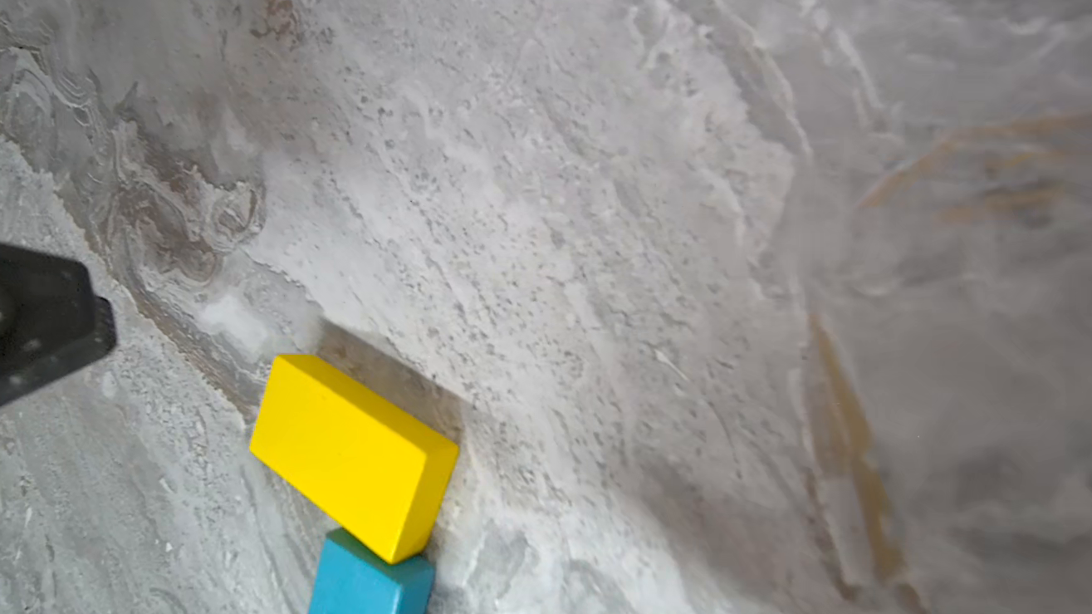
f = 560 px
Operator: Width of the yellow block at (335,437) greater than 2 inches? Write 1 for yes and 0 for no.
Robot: 0
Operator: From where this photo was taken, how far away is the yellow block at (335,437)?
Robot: 15.0 centimetres.
